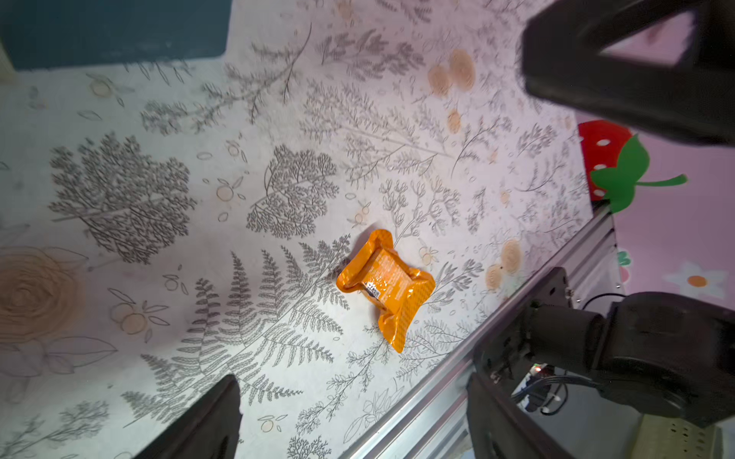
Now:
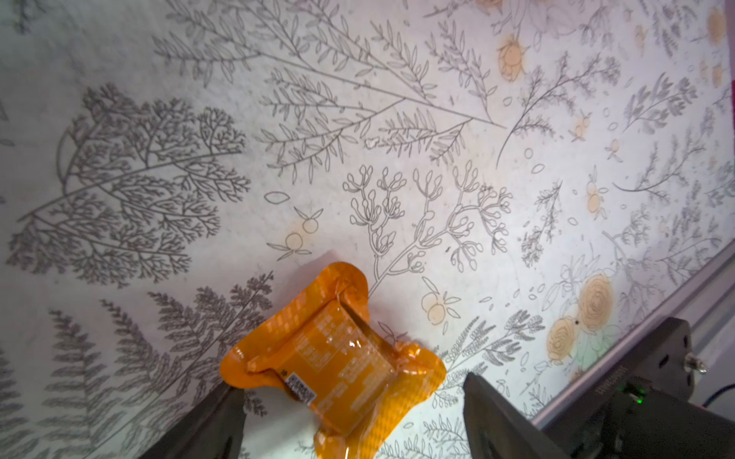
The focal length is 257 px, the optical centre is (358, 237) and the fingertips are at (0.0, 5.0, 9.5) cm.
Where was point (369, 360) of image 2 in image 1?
[400, 275]
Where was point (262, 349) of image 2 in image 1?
[349, 271]
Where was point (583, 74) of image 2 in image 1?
[492, 127]
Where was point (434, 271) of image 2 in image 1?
[424, 235]
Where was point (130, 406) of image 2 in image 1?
[292, 299]
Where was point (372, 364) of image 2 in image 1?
[402, 277]
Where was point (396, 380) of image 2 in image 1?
[413, 286]
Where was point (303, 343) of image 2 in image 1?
[371, 269]
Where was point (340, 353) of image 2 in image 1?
[388, 272]
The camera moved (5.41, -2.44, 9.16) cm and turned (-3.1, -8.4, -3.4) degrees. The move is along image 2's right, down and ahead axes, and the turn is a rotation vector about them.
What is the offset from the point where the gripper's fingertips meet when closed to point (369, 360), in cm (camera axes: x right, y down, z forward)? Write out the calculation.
In image 1: (400, 275)
Lens distortion: small
With the camera's turn undone = (400, 275) rotated by (3.1, 8.4, 3.4) degrees = (437, 266)
Shift in y = 266 − 360 = -94 px
Pixels from centre = 266 − 237 = 29 px
Depth = (focal length × move down − pixels from centre × move ahead) ÷ shift = (257 × (-2.44) − 29 × 9.16) ÷ (-94) = (-627.08 − 265.64) ÷ (-94) = -892.72 ÷ (-94) = 9.5 cm
Right of the camera ≈ 0.4 cm
Down from the camera ≈ 4.2 cm
From the fingertips = (right, down, depth) − fingertips = (0.4, 4.2, 9.5) − (0.0, 5.0, 9.5) = (0.4, -0.8, 0.0) cm
Would the fingertips close on that exact spot? yes
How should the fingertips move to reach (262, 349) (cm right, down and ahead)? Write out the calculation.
In image 1: (349, 271)
Lens distortion: small
With the camera's turn undone = (349, 271) rotated by (3.1, 8.4, 3.4) degrees = (385, 258)
Shift in x = 385 − 262 = 123 px
Pixels from centre = 385 − 358 = 27 px
Depth = (focal length × move right − pixels from centre × move ahead) ÷ shift = (257 × 5.41 − 27 × 9.16) ÷ 123 = (1390.37 − 247.32) ÷ 123 = 1143.05 ÷ 123 = 9.3 cm
Right of the camera ≈ -3.4 cm
Down from the camera ≈ 3.7 cm
From the fingertips = (right, down, depth) − fingertips = (-3.4, 3.7, 9.3) − (0.0, 5.0, 9.5) = (-3.4, -1.3, -0.2) cm
Would the fingertips close on that exact spot? maybe
